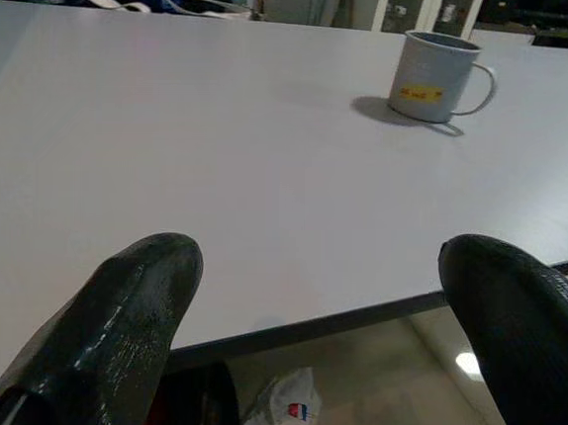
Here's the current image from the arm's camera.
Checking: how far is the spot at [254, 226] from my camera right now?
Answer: about 23.4 cm
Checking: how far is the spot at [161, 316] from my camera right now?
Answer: about 8.1 cm
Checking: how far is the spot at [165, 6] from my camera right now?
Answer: about 79.8 cm
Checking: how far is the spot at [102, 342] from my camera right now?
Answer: about 6.1 cm
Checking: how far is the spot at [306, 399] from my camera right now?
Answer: about 85.2 cm
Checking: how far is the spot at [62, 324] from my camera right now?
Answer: about 6.2 cm
